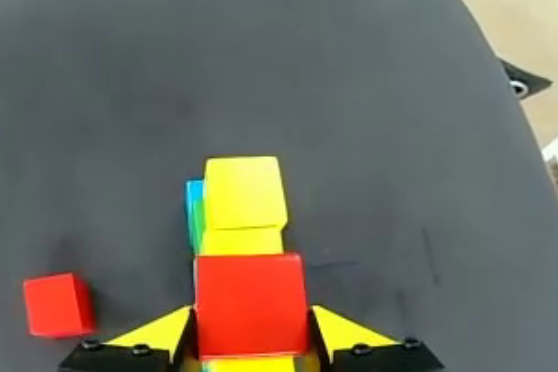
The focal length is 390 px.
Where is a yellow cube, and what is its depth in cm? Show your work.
Position in the image: (244, 185)
Opposite edges: (205, 193), (282, 193)
Size in pixels = 282 - 205 = 77 px
True size ≈ 3.1 cm
Depth = focal length · true size / size in pixels = 390 · 3.1 / 77 = 15.7 cm
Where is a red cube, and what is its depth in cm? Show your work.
Position in the image: (251, 295)
Opposite edges: (196, 307), (306, 304)
Size in pixels = √((306 - 196)² + (307 - 304)²) = 110 px
True size ≈ 3.2 cm
Depth = focal length · true size / size in pixels = 390 · 3.2 / 110 = 11.3 cm
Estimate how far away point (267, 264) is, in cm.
11.6
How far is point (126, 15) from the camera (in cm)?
30.7
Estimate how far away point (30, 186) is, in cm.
22.5
